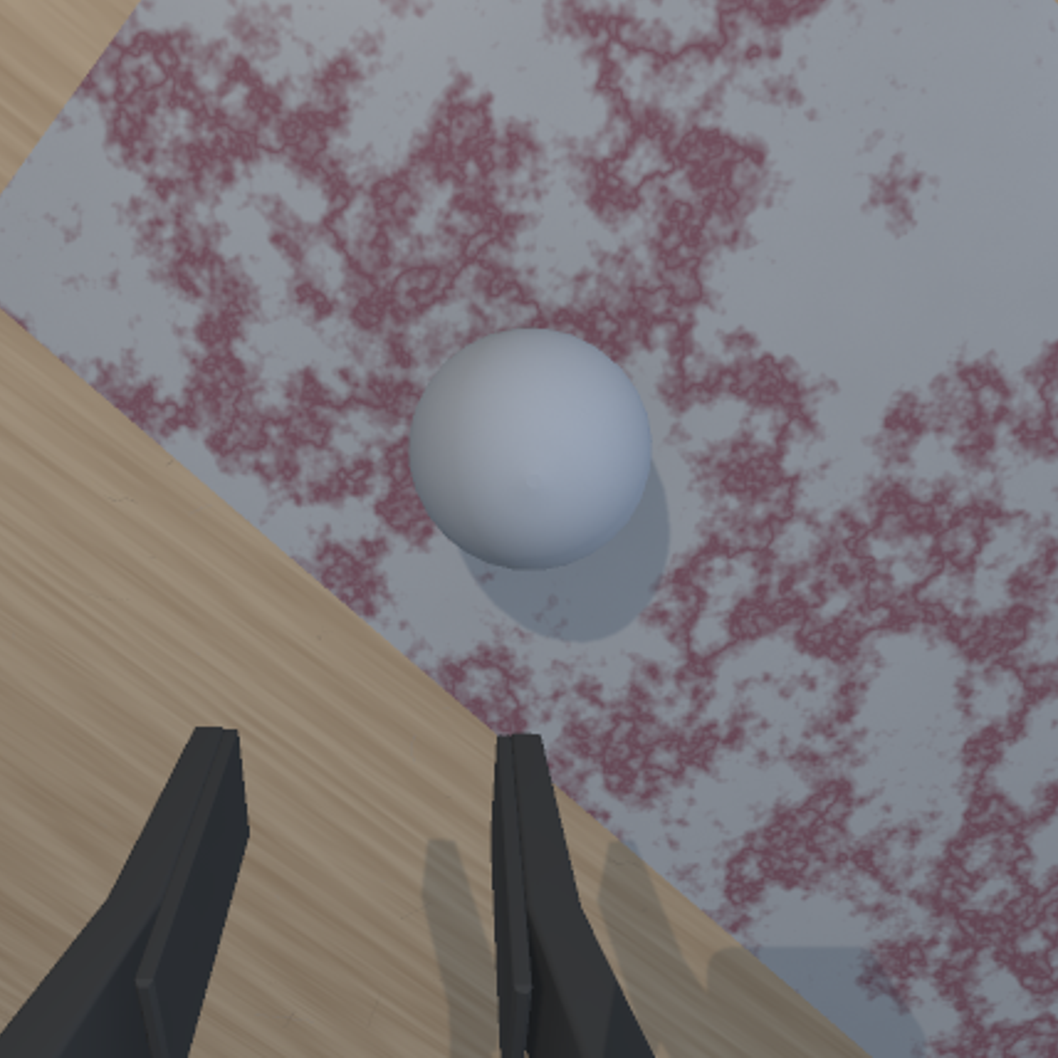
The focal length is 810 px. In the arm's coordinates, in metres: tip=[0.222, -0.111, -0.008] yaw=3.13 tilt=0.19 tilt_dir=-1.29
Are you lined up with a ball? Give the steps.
Ball: pixel (530, 448)
Spot straight below the gripper: (423, 564)
Gap right in the image ≈ 0.023 m
Gap up in the image ≈ 0.042 m
Image right, in the arm's axes = (cos(yaw), sin(yaw)) = (cos(3.13), sin(3.13)) = (-1.000, 0.012)
Image up, in the arm's axes = (-sin(yaw), cos(yaw)) = (-0.012, -1.000)
Move = gap right × image right + gap up × image up = 0.023 × (-1.000, 0.012) + 0.042 × (-0.012, -1.000) = (-0.024, -0.042) m
New position = tip + move = (0.222, -0.111) + (-0.024, -0.042) = (0.198, -0.153) m
Distance to move = √((-0.024)² + (-0.042)²) = 0.048 m
Lined up (within 0.02 m)? 0.048 ≥ 0.02, so no
